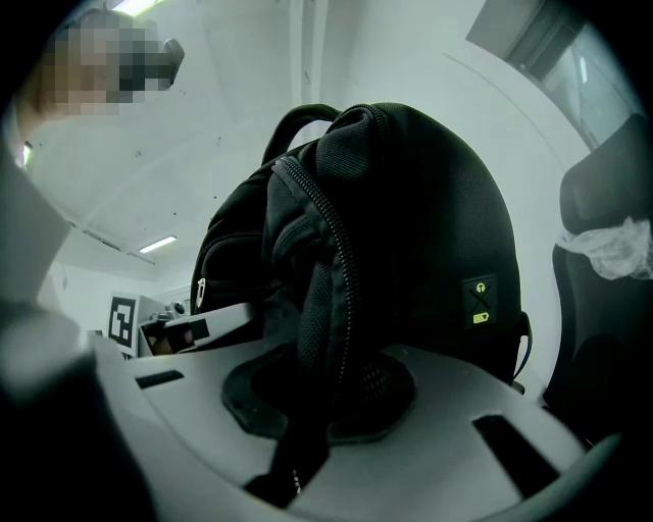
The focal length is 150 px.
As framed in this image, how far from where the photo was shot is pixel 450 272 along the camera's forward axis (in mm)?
86

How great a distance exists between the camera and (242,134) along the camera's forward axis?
5.104ft

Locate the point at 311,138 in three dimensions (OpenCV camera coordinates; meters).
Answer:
(-0.167, -1.337, 1.449)

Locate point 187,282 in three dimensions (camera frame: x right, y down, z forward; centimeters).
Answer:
(-374.0, 65.6, 327.1)

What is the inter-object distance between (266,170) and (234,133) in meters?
2.335

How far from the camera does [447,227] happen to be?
85 mm

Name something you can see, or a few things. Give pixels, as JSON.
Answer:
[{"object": "backpack", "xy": [336, 305]}, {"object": "small yellow tag", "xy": [480, 301]}]

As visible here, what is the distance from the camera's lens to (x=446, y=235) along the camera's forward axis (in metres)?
0.085

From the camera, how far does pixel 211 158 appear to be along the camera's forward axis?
170.3 centimetres

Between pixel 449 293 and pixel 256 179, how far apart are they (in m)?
0.211

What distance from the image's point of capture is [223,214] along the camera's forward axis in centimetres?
15.4

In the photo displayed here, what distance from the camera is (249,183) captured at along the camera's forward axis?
158 mm

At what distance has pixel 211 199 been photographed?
8.059 ft
